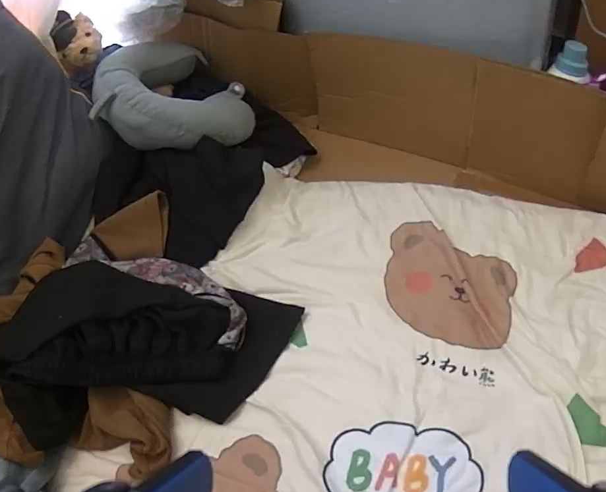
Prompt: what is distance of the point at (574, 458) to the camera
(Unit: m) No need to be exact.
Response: approximately 0.46m

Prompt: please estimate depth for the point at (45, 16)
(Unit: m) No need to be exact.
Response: approximately 0.70m

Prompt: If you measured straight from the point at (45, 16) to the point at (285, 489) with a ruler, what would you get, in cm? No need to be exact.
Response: approximately 85cm

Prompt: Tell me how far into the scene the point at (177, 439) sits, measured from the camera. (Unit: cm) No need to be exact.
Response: approximately 57cm

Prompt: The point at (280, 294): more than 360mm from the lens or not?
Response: yes

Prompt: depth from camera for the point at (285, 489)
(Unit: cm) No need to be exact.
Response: approximately 51cm

